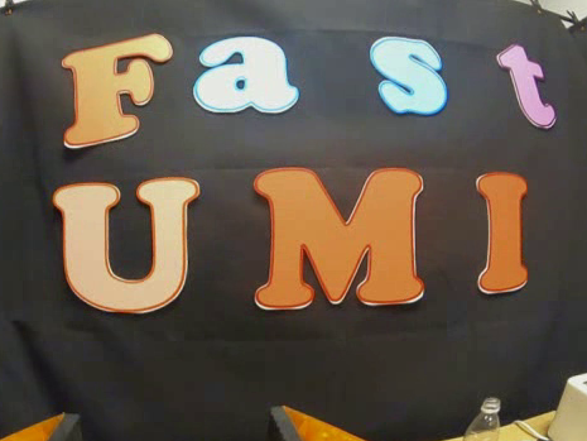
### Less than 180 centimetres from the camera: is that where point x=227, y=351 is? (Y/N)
Y

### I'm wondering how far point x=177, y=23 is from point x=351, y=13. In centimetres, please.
around 45.4 centimetres

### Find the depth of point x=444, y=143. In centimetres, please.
around 86.2 centimetres

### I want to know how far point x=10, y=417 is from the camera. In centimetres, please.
around 65.6 centimetres

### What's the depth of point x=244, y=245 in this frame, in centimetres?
around 79.5 centimetres

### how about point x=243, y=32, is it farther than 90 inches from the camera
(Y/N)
N

